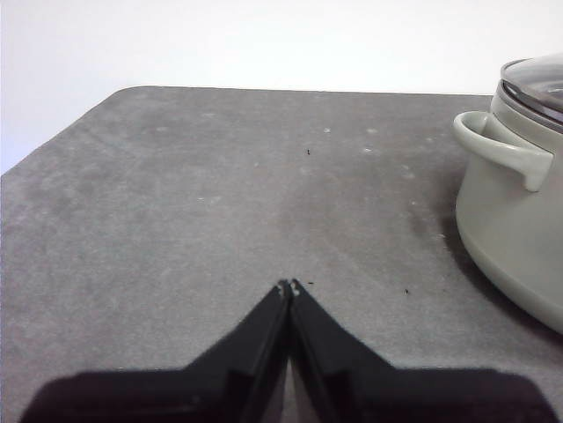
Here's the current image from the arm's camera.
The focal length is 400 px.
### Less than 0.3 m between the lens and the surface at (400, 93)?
no

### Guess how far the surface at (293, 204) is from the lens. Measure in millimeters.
403 mm

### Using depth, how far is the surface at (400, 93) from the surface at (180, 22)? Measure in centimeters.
40.3 cm

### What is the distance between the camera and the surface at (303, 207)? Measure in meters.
0.398 m

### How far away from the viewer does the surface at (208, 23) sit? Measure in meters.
0.672 m

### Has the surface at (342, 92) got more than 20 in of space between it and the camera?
yes

